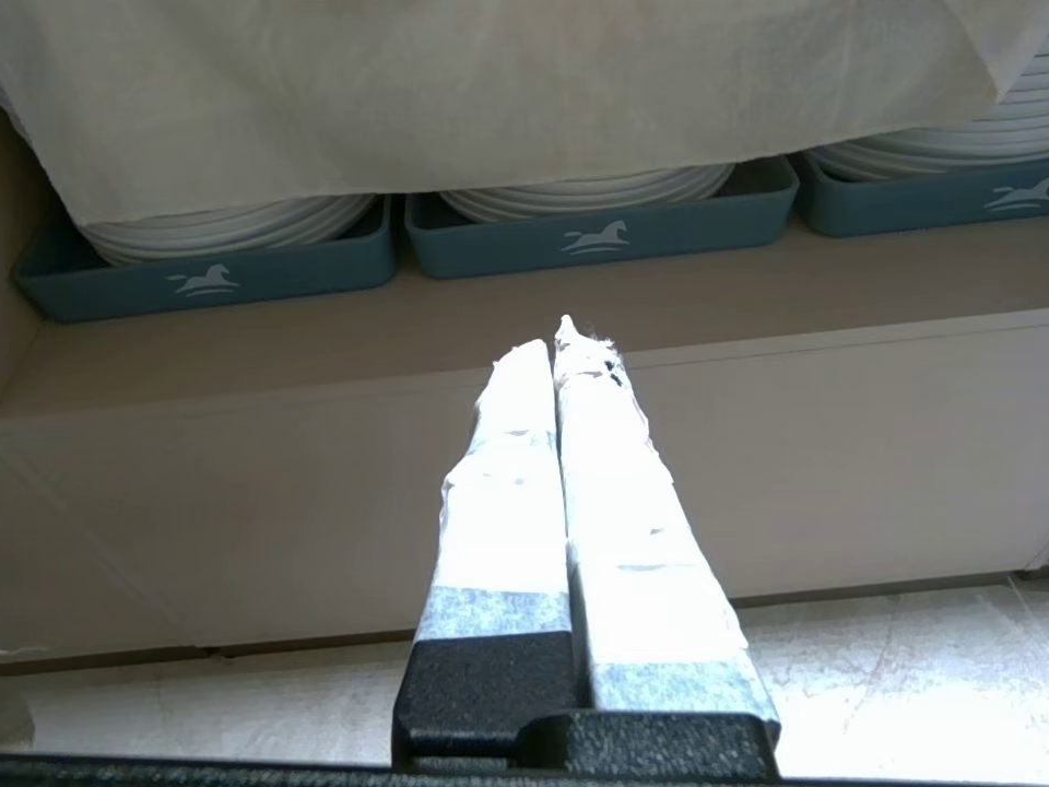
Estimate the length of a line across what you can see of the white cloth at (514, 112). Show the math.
Physical span ~ 53.4 cm
Edge pixels: (16, 112), (980, 112)
Apparent span = 980 - 16 = 964 px
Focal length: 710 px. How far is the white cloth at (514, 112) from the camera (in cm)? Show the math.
Depth = focal length * physical span / apparent span = 710 * 53.4 / 964 = 39.3 cm
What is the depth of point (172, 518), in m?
0.525
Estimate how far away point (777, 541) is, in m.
0.597
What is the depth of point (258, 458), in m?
0.475
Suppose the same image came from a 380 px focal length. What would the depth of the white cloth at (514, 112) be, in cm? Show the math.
Depth = focal length * physical span / apparent span = 380 * 53.4 / 964 = 21.0 cm
